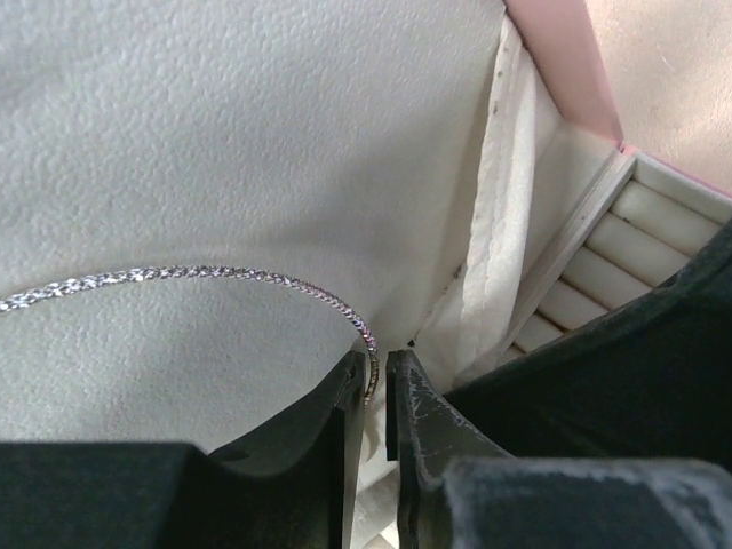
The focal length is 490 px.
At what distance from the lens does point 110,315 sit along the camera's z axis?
102 millimetres

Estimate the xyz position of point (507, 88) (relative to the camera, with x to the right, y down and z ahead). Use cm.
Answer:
(3.6, -4.7, 12.2)

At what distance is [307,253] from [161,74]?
49 mm

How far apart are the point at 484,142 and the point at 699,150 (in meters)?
0.13

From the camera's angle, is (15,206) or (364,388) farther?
(364,388)

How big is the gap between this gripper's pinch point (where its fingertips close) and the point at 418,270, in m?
0.03

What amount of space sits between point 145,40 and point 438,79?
6.3 cm

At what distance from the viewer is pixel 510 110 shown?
0.12 metres

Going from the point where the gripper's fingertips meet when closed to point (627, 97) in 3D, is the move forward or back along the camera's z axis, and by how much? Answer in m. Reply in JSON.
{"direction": "forward", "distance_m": 0.063}

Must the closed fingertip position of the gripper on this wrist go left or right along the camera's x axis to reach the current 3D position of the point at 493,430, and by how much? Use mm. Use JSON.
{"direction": "right", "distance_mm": 26}

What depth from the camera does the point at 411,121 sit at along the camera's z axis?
0.386 feet

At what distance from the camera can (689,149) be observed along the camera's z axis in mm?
197

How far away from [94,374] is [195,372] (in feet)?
0.07

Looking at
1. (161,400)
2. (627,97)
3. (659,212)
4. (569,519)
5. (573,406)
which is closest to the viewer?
(569,519)

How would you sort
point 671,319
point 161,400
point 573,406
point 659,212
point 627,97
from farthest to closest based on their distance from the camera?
point 627,97, point 659,212, point 161,400, point 573,406, point 671,319

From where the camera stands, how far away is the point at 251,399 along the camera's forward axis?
131 mm

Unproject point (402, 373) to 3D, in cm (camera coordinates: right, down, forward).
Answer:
(0.9, 2.4, 12.1)

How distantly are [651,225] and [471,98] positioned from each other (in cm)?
6.8

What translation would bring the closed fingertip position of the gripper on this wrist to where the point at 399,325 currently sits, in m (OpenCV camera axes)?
(0.006, -0.011, 0.004)

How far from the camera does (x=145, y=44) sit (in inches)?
3.29

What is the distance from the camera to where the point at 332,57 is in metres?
0.10

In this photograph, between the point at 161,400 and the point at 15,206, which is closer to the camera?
the point at 15,206

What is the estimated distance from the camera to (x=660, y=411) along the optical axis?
0.273 ft

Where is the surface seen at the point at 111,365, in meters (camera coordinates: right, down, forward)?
(-0.053, 0.019, 0.107)

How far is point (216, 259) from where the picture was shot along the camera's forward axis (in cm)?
10.8

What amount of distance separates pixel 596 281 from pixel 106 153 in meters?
0.13
